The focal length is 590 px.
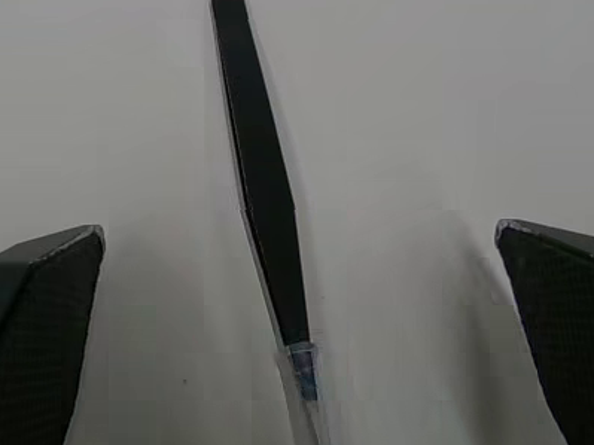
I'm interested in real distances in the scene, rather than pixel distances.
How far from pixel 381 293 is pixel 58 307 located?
0.055 m

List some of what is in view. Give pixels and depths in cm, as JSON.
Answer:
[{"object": "loose tweezer", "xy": [259, 168], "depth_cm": 11.3}]

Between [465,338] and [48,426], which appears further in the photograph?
[465,338]

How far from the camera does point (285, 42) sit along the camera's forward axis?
138 millimetres

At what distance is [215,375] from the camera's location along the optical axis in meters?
0.095

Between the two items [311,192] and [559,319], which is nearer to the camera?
[559,319]

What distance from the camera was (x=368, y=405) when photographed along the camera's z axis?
0.096 m

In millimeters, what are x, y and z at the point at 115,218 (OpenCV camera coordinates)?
(-34, -1, 108)

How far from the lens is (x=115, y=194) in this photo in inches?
4.34

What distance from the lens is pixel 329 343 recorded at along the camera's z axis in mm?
100

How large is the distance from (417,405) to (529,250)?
0.030 metres

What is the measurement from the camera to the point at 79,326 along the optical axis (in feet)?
0.269

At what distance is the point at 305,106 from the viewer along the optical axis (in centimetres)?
12.8

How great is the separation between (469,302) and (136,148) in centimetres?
7.0

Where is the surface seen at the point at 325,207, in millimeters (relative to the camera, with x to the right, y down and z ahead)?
(5, -3, 114)

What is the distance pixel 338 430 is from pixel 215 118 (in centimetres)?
6.6

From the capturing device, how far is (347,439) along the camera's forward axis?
3.66 inches
